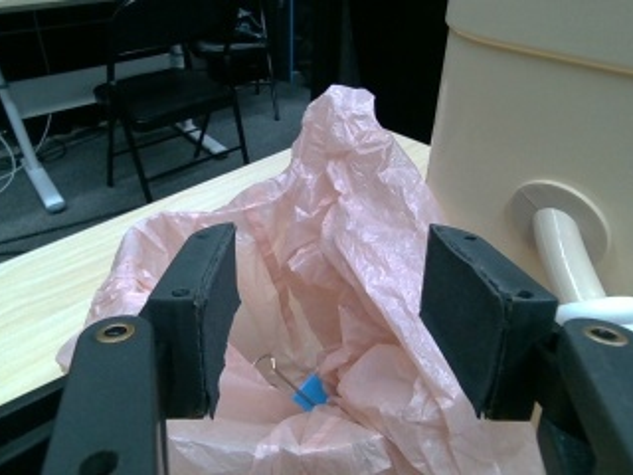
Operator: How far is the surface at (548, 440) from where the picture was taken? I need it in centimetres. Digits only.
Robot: 7.4
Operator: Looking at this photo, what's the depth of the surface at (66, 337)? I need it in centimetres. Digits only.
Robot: 38.1
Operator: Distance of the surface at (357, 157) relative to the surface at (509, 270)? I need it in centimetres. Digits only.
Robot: 15.5
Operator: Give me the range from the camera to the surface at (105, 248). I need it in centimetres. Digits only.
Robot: 48.3
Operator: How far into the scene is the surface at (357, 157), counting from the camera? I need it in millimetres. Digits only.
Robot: 232
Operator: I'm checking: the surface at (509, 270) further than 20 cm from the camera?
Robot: no
